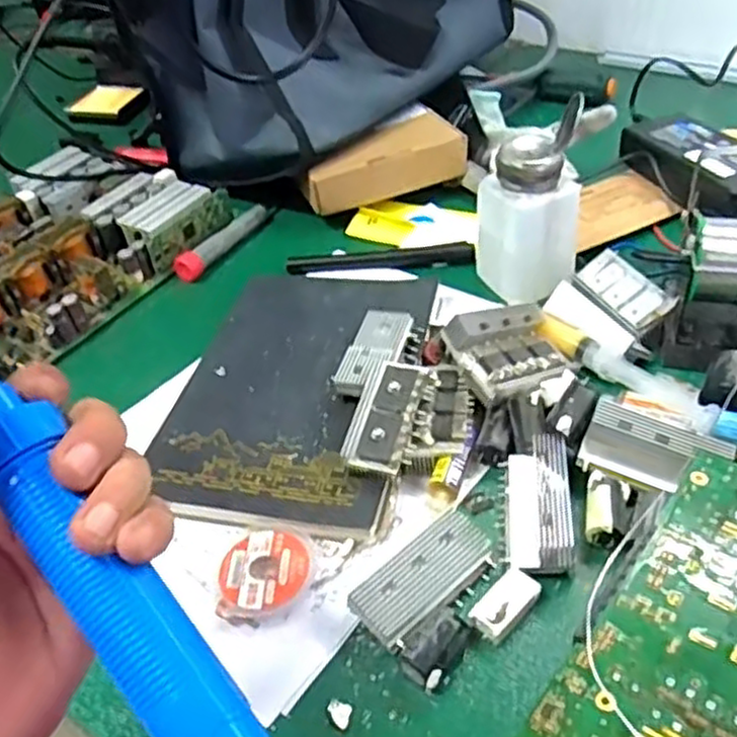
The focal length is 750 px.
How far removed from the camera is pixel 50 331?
1.704 ft

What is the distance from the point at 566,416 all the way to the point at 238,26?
39.8cm

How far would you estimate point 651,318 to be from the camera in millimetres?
456

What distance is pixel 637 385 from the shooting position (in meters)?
0.420

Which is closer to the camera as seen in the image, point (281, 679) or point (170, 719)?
point (170, 719)

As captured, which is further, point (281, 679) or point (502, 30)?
point (502, 30)

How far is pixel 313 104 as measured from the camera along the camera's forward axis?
0.582m

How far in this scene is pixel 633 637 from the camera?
0.295m

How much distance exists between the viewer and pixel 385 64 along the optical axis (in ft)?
2.144

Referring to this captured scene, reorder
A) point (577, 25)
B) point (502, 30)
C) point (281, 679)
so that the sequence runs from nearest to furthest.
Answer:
point (281, 679)
point (502, 30)
point (577, 25)

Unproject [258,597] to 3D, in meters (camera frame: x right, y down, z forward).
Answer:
(-0.052, 0.108, 0.352)

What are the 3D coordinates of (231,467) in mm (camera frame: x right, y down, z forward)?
(-75, 54, 410)

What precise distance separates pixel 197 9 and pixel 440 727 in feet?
1.702

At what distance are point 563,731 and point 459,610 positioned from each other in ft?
0.261

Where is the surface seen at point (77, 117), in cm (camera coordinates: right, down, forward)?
(-32.0, -27.6, 82.0)

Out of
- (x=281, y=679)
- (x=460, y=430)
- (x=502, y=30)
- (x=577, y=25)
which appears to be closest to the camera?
(x=281, y=679)

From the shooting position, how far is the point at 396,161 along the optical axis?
1.960 feet

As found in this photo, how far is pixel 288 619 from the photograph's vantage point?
35.2 cm

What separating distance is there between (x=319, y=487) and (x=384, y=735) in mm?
127

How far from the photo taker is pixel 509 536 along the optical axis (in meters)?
0.368

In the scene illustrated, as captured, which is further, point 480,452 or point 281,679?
point 480,452

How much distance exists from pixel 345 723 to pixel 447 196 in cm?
43.0

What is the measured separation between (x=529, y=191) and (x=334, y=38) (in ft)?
0.919
